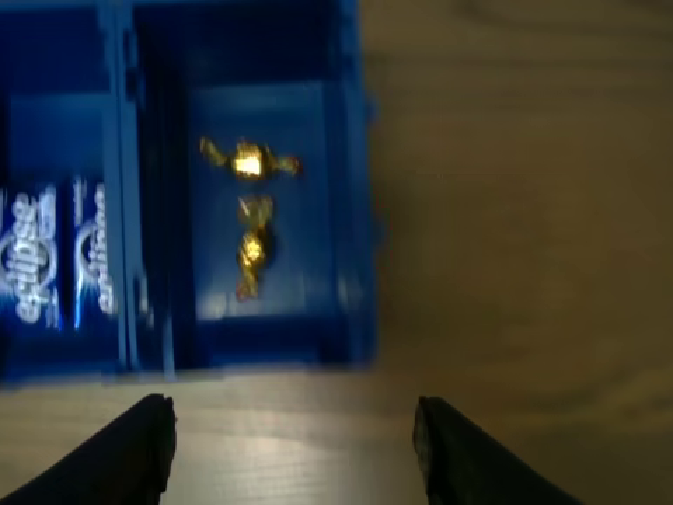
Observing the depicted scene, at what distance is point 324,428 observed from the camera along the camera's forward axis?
10.09 inches

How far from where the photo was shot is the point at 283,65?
0.798 ft

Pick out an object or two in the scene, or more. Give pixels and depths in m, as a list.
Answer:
- pale sheen [290,449]: 0.254 m

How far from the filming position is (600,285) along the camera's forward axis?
28.0 cm

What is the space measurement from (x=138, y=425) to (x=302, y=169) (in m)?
0.203

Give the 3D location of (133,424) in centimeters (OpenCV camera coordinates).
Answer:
(-3.5, 2.9, 7.5)

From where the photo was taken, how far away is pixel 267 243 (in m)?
0.257

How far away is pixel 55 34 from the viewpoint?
194 millimetres

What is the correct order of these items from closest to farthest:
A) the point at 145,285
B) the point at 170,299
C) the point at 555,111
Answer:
the point at 145,285 → the point at 170,299 → the point at 555,111

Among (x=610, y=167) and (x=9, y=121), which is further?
(x=610, y=167)

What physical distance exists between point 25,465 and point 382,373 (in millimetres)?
203

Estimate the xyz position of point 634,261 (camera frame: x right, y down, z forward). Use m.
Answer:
(0.174, 0.005, 0.283)

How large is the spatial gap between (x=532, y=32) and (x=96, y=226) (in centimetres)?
27.1

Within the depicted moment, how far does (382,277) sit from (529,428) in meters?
0.121

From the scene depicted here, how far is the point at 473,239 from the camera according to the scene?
0.272m

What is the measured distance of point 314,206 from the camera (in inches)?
10.30

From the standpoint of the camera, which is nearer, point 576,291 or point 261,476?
point 261,476

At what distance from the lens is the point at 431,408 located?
9.6cm
